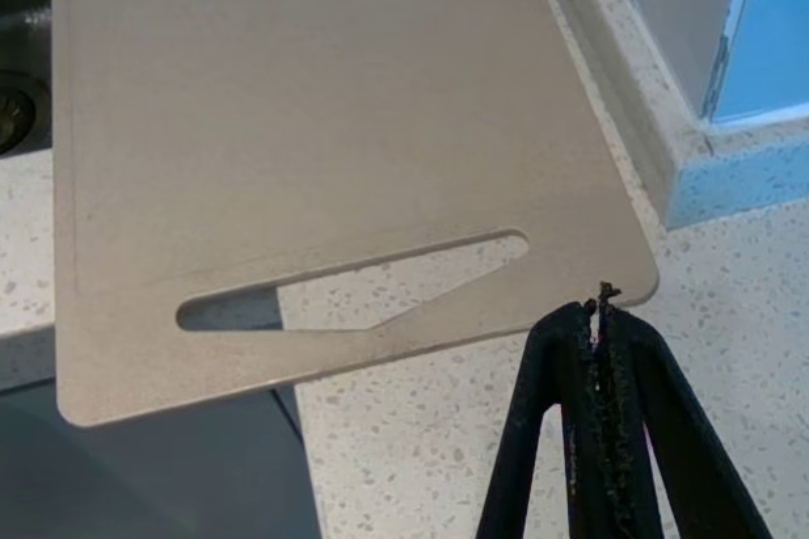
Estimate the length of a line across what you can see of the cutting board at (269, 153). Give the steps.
Physical span: about 25.3 cm
Edges: (55, 157), (606, 149)
Span in pixels = sqrt((606 - 55)^2 + (157 - 149)^2) = 551 px
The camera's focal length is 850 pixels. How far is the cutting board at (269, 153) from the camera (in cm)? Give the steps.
Depth = focal length * physical span / span in pixels = 850 * 25.3 / 551 = 39.0 cm
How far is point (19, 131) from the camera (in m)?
0.681
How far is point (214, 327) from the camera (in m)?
0.352
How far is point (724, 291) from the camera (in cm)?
36.0
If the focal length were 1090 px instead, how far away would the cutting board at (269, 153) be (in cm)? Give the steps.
Depth = focal length * physical span / span in pixels = 1090 * 25.3 / 551 = 50.0 cm
